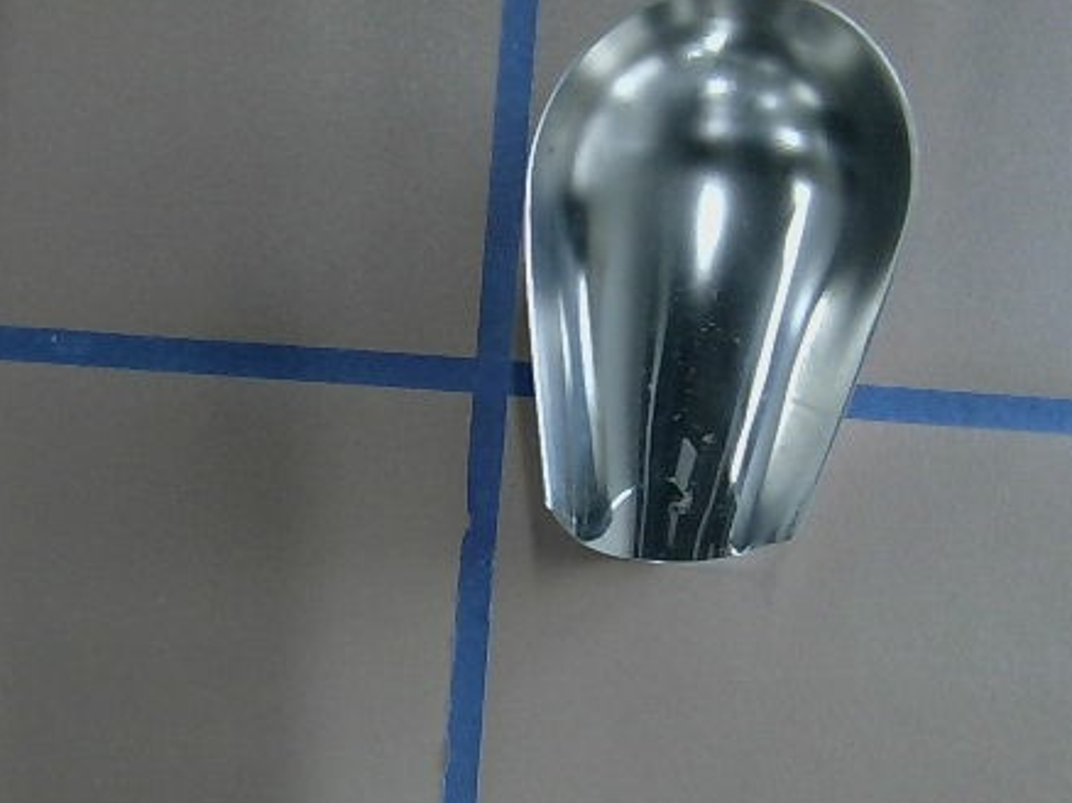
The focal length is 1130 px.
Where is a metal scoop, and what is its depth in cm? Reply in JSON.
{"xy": [718, 277], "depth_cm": 29.4}
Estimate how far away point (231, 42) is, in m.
0.323
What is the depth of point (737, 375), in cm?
29.7
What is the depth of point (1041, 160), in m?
0.322
